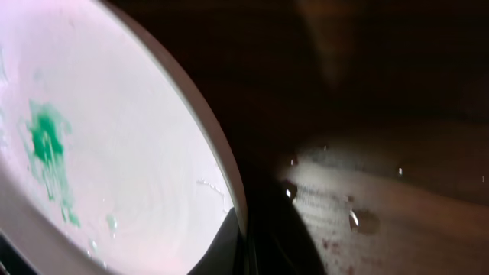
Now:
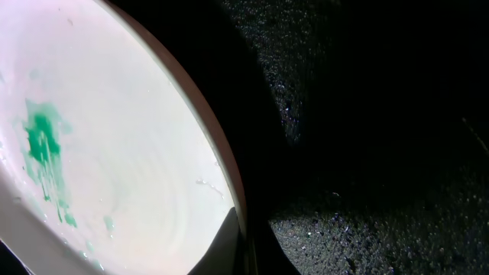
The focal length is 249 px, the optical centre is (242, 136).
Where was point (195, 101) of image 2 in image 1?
moved
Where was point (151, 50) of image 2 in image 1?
moved
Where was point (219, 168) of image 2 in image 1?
moved
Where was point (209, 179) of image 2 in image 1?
moved
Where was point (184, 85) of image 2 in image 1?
moved
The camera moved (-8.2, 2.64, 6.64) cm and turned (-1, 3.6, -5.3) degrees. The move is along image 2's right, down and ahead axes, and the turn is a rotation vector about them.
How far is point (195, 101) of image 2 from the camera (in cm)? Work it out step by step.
Same point in image 1: it moved, so can't triangulate
Depth by eye ≈ 8.3 cm
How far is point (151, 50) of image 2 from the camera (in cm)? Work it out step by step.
Same point in image 1: it moved, so can't triangulate
Depth by eye ≈ 8.2 cm
